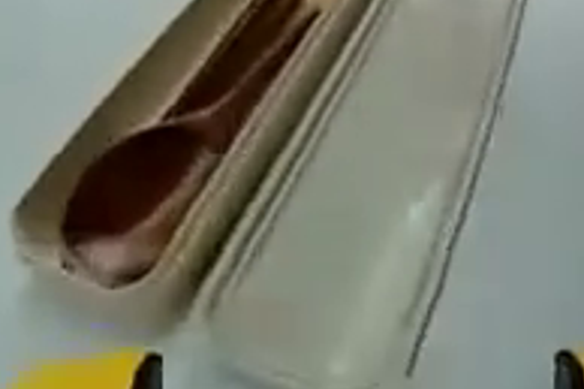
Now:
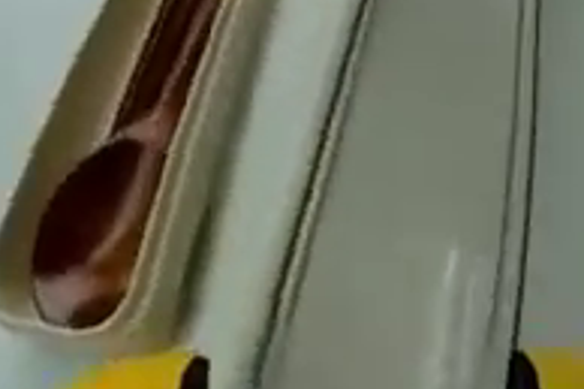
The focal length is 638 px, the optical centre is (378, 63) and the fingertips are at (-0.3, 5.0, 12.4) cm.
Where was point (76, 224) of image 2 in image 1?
[119, 196]
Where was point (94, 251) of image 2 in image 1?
[134, 226]
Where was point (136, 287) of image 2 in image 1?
[161, 269]
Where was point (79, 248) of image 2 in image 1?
[117, 221]
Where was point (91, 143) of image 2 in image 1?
[143, 122]
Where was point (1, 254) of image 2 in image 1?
[38, 195]
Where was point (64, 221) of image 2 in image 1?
[105, 189]
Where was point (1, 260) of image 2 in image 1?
[37, 200]
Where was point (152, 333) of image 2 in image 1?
[159, 312]
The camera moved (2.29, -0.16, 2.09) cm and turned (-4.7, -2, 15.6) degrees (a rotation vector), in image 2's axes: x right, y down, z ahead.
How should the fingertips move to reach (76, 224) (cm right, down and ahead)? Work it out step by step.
Same point in image 1: (119, 196)
Lens distortion: too large to triangulate
Depth by eye ≈ 14.8 cm
Right of the camera ≈ -7.8 cm
Down from the camera ≈ 4.1 cm
Offset = (right, down, depth) - fingertips = (-7.8, 4.1, 14.8) - (-0.3, 5.0, 12.4) = (-7.5, -0.9, 2.4) cm
Between the fingers? no
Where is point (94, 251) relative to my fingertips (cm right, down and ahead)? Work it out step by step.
Same point in image 1: (134, 226)
Lens distortion: too large to triangulate
Depth by eye ≈ 14.1 cm
Right of the camera ≈ -7.0 cm
Down from the camera ≈ 4.6 cm
Offset = (right, down, depth) - fingertips = (-7.0, 4.6, 14.1) - (-0.3, 5.0, 12.4) = (-6.7, -0.4, 1.7) cm
Between the fingers? no
